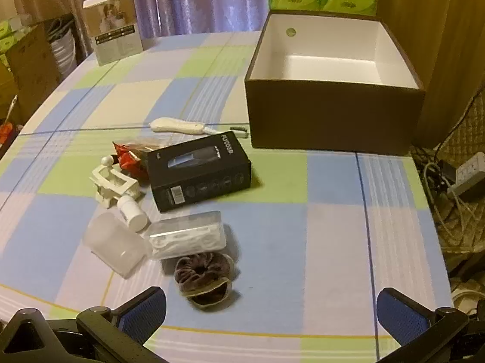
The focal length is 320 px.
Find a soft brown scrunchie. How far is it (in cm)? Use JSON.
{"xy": [202, 273], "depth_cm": 32.4}
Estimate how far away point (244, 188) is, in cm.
42.8
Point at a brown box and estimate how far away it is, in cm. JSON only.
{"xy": [314, 62], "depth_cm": 66.8}
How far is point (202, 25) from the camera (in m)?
1.52
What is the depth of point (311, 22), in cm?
61.6
